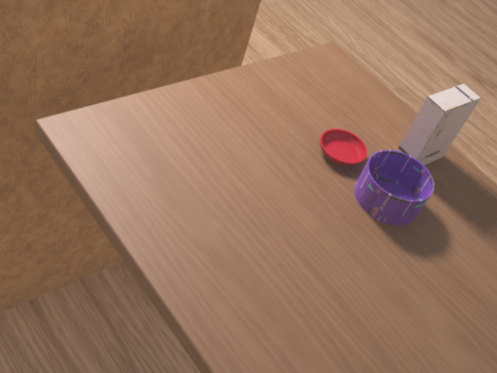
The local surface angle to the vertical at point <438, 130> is 0°.
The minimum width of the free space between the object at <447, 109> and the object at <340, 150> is 5.9 centimetres.
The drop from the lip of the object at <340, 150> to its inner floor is 1.5 centimetres.
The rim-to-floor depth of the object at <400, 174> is 5.3 centimetres.
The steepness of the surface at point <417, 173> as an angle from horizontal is 90°.
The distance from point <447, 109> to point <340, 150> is 18.7 centimetres.
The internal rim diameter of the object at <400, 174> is 10.7 centimetres.
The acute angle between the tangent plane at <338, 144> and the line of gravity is 90°.
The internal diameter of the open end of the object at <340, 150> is 7.8 centimetres.
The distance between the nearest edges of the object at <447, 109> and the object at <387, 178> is 3.6 centimetres.
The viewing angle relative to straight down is 46°.
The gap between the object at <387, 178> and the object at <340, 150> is 1.8 centimetres.
